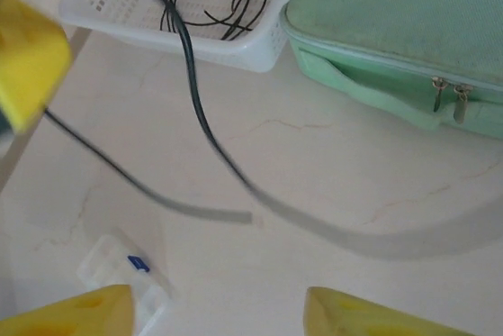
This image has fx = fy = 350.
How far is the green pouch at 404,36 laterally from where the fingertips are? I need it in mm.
Approximately 145 mm to the right.
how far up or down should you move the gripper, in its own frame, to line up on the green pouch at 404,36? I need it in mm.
You'd move 47 mm up.
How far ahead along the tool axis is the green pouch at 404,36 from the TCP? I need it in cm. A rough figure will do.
Still 23 cm.
